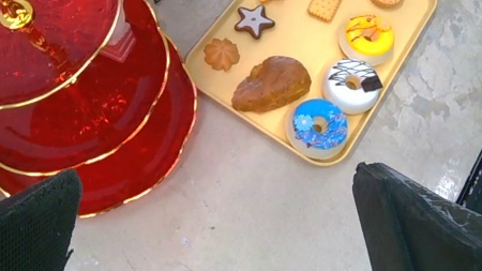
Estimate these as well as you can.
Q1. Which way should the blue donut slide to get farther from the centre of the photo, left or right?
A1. right

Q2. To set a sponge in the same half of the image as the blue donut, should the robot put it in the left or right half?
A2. right

